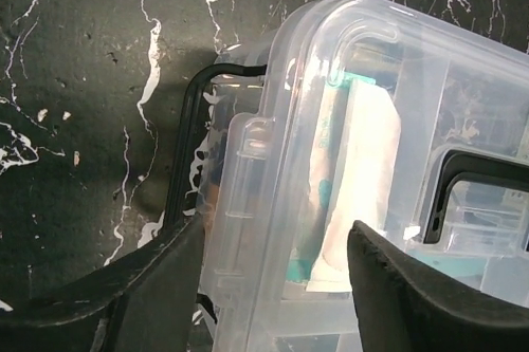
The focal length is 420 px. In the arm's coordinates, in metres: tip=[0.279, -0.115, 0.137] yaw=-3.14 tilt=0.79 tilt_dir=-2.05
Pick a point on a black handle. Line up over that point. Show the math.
Black handle: pixel (462, 166)
Spot straight below the gripper: (273, 227)
Offset right in the image ≈ 0.082 m
Offset up in the image ≈ 0.018 m
Image right, in the arm's axes = (cos(yaw), sin(yaw)) = (cos(-3.14), sin(-3.14)) = (-1.000, -0.002)
Image up, in the arm's axes = (-sin(yaw), cos(yaw)) = (0.002, -1.000)
Move = offset right * image right + offset up * image up = 0.082 * (-1.000, -0.002) + 0.018 * (0.002, -1.000) = (-0.082, -0.018) m
New position = tip + move = (0.279, -0.115) + (-0.082, -0.018) = (0.197, -0.133) m
Length of the move = sqrt((-0.082)^2 + (-0.018)^2) = 0.084 m
Lined up already (within 0.02 m)? 0.084 >= 0.02, so no
